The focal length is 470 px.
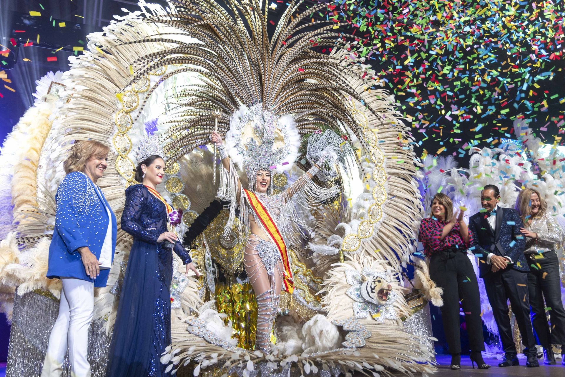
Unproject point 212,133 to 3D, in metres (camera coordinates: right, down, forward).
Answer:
(-0.56, -0.45, 3.78)

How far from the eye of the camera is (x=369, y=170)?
4.66 m

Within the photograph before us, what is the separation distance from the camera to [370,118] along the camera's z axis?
16.1 ft

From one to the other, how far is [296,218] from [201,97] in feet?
4.63

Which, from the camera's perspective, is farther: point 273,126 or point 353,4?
point 353,4

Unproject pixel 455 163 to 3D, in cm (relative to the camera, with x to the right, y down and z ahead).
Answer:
(231, -34, 625)

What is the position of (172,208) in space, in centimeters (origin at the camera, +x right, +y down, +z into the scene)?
(-87, 16, 371)

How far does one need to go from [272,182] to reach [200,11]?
164cm

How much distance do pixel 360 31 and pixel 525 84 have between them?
6.74 feet

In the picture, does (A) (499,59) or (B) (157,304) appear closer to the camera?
(B) (157,304)

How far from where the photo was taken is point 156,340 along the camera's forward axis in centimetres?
291

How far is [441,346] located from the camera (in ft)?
20.1

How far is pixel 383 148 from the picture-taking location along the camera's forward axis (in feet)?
15.8

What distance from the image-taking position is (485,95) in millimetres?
5867

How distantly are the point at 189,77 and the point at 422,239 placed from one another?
2.68m

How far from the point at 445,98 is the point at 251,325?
156 inches

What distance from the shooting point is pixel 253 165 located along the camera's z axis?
405 cm

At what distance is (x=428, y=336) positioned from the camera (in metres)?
3.81

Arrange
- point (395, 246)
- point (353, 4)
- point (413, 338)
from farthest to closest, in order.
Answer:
point (353, 4), point (395, 246), point (413, 338)

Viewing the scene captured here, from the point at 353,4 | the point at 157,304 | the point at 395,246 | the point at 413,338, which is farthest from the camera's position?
the point at 353,4

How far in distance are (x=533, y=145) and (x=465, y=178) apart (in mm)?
1049

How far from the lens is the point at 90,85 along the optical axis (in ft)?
12.0

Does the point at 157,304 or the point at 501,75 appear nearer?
the point at 157,304
